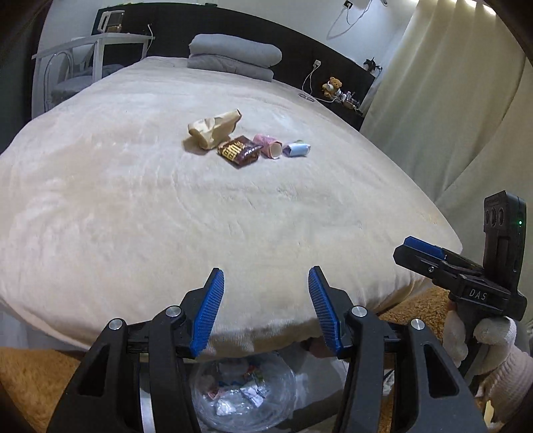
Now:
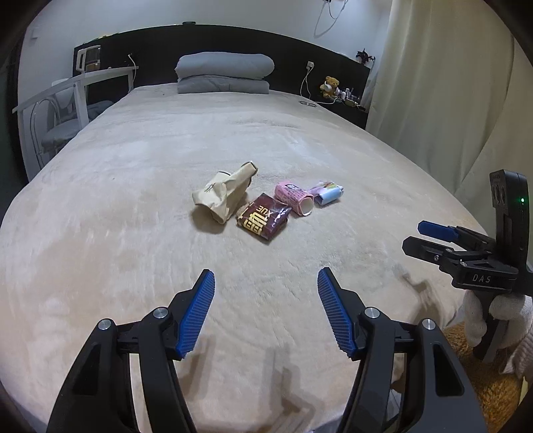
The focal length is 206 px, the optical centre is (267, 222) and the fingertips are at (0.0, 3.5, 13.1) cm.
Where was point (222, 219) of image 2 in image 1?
[206, 145]
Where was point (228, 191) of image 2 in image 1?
[215, 125]
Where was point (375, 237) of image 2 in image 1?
[332, 186]
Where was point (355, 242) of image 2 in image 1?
[312, 184]
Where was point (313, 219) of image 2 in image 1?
[280, 161]
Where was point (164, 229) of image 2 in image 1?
[160, 147]
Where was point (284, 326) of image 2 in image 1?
[238, 221]
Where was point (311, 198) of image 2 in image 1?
[281, 145]
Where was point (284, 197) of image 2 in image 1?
[259, 142]
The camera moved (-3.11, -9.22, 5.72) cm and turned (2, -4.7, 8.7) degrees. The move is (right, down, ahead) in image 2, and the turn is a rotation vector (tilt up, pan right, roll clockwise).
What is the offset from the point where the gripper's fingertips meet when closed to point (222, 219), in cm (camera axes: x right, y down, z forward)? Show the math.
In image 1: (206, 145)
Lens distortion: too large to triangulate
Depth by eye ≈ 24.3 cm
Right of the camera = (x − centre x) × depth ÷ focal length = (222 − 267) × 24.3 ÷ 206 = -5.3 cm
Down from the camera = (y − centre y) × depth ÷ focal length = (219 − 222) × 24.3 ÷ 206 = -0.4 cm
Offset = (right, down, depth) − fingertips = (-5.3, -0.4, 24.3) − (0.0, 3.5, 13.1) = (-5.3, -3.9, 11.2) cm
Between the fingers? no
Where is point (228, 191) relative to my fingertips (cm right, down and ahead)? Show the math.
In image 1: (215, 125)
Lens distortion: too large to triangulate
Depth by eye ≈ 24.4 cm
Right of the camera ≈ -4.7 cm
Down from the camera ≈ -3.8 cm
Offset = (right, down, depth) − fingertips = (-4.7, -3.8, 24.4) − (0.0, 3.5, 13.1) = (-4.7, -7.3, 11.3) cm
Between the fingers? no
